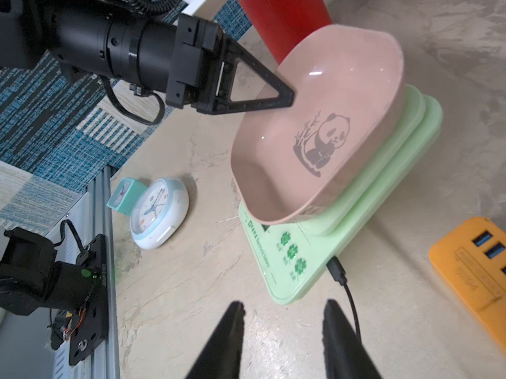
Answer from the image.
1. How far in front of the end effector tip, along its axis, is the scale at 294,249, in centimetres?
About 9.8 centimetres.
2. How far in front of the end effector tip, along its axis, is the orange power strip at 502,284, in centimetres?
About 5.8 centimetres.
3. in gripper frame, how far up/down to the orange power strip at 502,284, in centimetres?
It's 4.9 centimetres down in the gripper's frame.
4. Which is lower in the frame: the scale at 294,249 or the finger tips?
The finger tips are lower in the frame.
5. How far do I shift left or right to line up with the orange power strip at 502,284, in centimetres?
Around 13.9 centimetres to the right.
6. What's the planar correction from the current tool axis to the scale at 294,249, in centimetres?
Move 0.7 centimetres to the right and 5.8 centimetres down.
